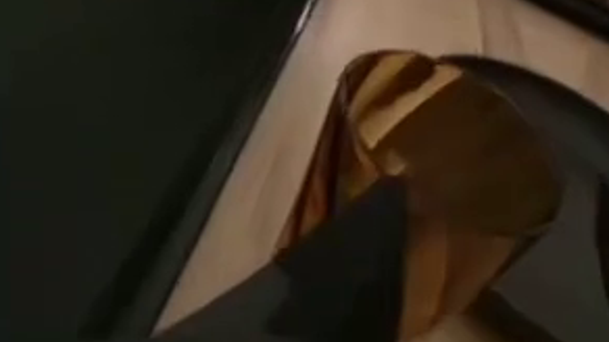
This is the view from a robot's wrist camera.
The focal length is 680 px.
* **nearer item, the surface at (426, 13) vs the surface at (293, 259):** surface at (293, 259)
* **distance from the surface at (426, 13) to the surface at (180, 251) (cm):** 34.2
* **the surface at (65, 11) distance from lens (cm):** 39.0
* **camera range to the surface at (180, 251) (cm):** 30.6
